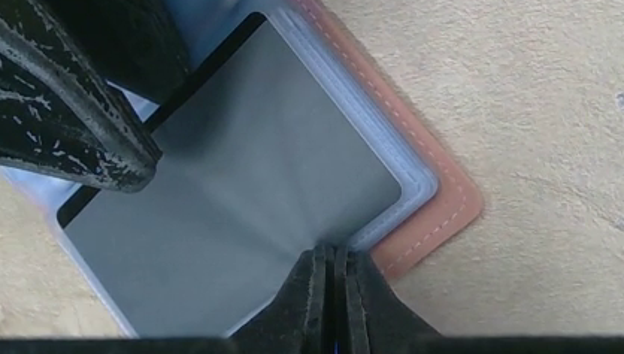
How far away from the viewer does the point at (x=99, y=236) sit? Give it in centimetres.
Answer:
The point at (x=99, y=236) sits about 17.8 cm away.
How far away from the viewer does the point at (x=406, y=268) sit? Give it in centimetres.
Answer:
The point at (x=406, y=268) sits about 16.1 cm away.
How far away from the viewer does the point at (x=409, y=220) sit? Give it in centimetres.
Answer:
The point at (x=409, y=220) sits about 15.7 cm away.
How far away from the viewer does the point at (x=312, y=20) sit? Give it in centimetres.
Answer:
The point at (x=312, y=20) sits about 14.9 cm away.
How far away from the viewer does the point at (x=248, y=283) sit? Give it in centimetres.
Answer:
The point at (x=248, y=283) sits about 16.6 cm away.
